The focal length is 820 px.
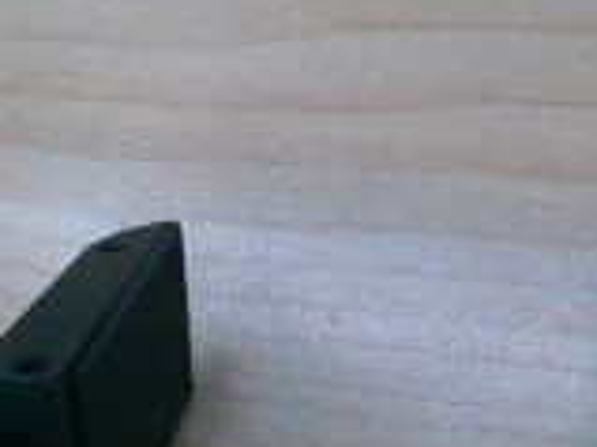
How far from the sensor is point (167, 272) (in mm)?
88

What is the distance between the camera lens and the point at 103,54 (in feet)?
0.445

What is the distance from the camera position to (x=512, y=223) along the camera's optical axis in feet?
0.372

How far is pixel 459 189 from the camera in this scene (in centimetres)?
11.7

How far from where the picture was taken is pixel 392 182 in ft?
0.390

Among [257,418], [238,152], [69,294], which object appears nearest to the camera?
[69,294]

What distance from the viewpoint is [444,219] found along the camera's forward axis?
0.376ft

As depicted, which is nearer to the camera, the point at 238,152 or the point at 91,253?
the point at 91,253

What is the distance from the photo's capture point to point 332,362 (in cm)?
10.5

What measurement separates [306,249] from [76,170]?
37 millimetres

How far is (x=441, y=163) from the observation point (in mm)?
120

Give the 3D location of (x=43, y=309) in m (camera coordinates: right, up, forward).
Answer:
(-0.023, -0.008, 0.076)

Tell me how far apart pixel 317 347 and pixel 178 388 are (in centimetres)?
1.9

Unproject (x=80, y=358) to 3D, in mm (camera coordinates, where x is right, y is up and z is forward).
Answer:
(-18, -11, 68)

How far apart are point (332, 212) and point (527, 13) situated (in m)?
0.050

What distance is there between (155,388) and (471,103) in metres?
0.068

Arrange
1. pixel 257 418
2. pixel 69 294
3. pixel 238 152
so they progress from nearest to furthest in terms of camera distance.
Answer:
1. pixel 69 294
2. pixel 257 418
3. pixel 238 152

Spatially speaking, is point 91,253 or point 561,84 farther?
point 561,84

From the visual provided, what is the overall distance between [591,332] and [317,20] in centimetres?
6.7

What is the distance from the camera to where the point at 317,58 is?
0.433 feet

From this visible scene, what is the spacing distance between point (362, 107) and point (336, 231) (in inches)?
0.88

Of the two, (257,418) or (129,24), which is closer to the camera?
(257,418)

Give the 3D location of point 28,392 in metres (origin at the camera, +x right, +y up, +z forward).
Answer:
(-0.021, -0.013, 0.065)
